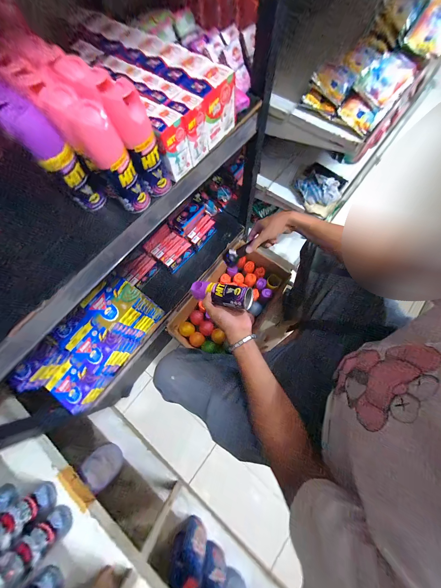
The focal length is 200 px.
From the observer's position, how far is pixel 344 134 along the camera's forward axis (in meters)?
0.48

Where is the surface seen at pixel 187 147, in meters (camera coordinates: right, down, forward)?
(-0.060, -0.266, 0.365)

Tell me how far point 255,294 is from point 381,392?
0.68 m

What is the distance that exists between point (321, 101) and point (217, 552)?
1399 mm

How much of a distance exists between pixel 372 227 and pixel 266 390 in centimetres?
180.5

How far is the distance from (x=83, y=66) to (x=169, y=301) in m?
0.66

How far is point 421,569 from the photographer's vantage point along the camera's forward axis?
136mm

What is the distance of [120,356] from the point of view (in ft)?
2.30

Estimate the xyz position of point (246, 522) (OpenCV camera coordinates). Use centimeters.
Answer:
(10.2, 91.0, 80.2)

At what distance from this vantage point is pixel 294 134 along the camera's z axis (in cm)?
54.7

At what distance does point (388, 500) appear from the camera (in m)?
0.17

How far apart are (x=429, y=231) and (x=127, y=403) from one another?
2240 millimetres

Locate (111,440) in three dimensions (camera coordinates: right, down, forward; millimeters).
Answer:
(-457, 612, 842)

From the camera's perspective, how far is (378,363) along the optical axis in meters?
0.29

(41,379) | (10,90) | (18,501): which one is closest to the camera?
(10,90)

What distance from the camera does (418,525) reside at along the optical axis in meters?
0.15

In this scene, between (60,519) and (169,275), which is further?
(169,275)

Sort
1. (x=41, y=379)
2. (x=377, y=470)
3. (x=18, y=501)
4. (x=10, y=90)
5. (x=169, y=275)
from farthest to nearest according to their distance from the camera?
(x=169, y=275) > (x=41, y=379) > (x=18, y=501) > (x=10, y=90) > (x=377, y=470)

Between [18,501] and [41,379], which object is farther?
[41,379]

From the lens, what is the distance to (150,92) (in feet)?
1.14

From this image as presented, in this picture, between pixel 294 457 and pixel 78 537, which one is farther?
pixel 78 537

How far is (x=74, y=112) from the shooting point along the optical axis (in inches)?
9.84

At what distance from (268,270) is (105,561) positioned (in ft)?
3.29
